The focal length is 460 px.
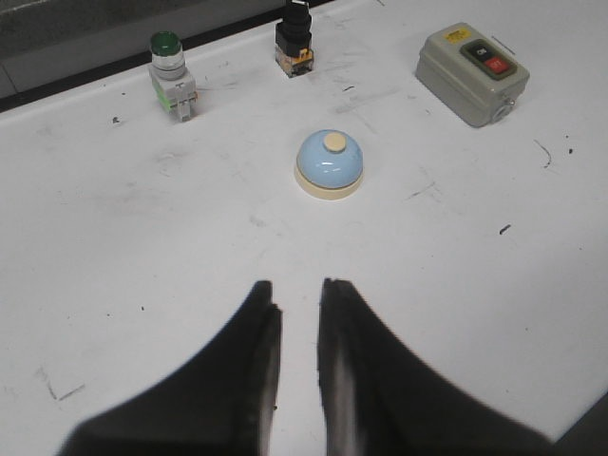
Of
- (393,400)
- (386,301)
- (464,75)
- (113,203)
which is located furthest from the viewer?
(464,75)

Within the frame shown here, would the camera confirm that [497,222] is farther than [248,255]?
Yes

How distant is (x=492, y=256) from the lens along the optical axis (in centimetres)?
39.6

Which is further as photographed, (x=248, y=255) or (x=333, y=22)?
(x=333, y=22)

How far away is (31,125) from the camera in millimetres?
433

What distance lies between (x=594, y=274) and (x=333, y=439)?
0.39 metres

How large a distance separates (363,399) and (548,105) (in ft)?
1.70

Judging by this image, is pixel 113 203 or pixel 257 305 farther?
pixel 113 203

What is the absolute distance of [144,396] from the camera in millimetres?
65

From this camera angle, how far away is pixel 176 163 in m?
0.42

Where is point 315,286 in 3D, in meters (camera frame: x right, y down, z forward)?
(0.009, 0.063, 0.369)

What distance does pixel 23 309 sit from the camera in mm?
341

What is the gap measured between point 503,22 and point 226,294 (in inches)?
18.96

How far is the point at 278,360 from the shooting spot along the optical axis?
111 millimetres

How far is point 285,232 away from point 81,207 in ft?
0.56

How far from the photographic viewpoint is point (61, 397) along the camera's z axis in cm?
31.1

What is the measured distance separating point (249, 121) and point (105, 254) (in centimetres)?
18.3

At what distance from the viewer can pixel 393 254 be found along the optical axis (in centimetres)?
39.1

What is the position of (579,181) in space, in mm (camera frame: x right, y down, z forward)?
(263, -24, 449)

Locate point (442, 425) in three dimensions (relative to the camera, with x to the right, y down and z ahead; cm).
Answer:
(1.8, 2.8, 6.0)

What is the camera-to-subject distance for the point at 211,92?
0.48 m

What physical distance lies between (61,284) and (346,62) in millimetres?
357

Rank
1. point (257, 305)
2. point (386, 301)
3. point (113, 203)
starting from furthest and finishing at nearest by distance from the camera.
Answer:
point (113, 203) > point (386, 301) > point (257, 305)
